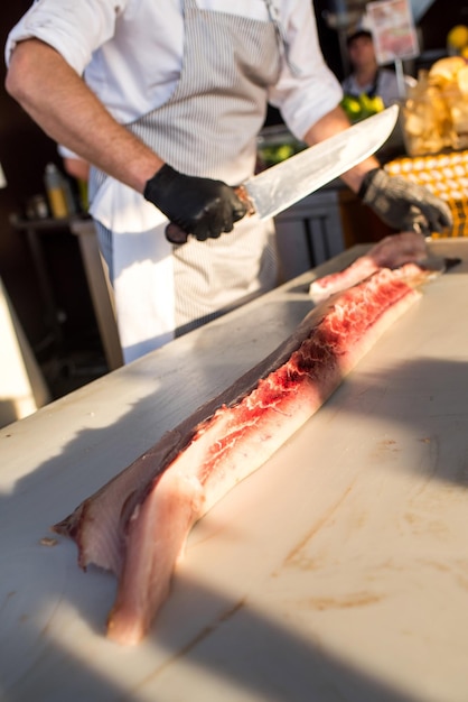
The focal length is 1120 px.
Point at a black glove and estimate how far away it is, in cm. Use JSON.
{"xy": [195, 203], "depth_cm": 183.8}
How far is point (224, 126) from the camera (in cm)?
214.1
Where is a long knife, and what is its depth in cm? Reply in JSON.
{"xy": [309, 169], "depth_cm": 194.8}
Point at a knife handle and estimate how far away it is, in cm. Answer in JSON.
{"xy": [183, 236], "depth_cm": 193.4}
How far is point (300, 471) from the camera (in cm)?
141.5
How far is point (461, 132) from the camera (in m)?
2.621
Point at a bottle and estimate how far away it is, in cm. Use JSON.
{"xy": [55, 191], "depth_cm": 407.2}
